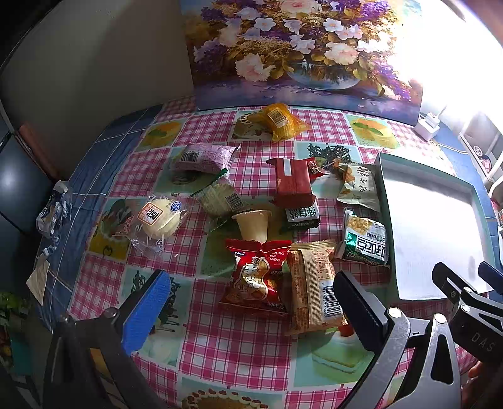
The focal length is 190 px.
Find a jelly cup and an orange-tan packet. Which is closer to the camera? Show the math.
Jelly cup: at (253, 224), depth ≈ 21.5 cm
Orange-tan packet: at (313, 288), depth ≈ 16.8 cm
Comparison: 16.8 < 21.5
Closer: orange-tan packet
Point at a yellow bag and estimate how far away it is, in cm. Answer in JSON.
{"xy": [281, 121], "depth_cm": 29.2}
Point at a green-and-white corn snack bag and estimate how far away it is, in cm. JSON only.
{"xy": [365, 241], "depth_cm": 19.3}
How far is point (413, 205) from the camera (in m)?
0.228
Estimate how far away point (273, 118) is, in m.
0.300
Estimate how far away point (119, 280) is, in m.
0.230
